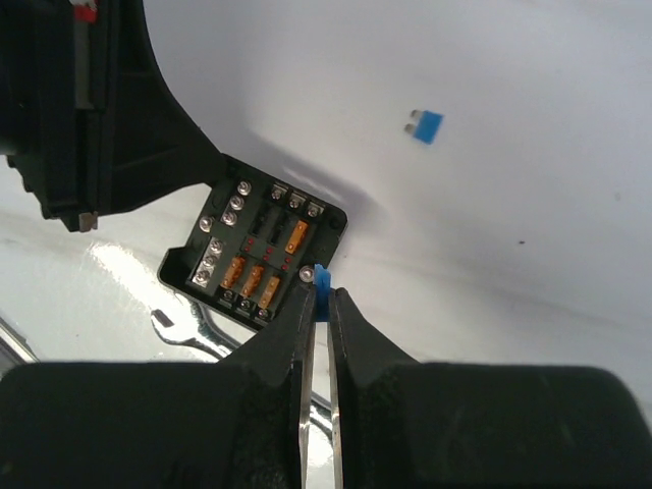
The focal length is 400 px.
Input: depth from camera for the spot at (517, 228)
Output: 24.7 cm.
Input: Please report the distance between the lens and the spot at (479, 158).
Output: 24.9 cm.
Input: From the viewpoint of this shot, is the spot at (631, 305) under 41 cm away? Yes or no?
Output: Yes.
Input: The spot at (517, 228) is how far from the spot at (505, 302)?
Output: 4.6 cm.
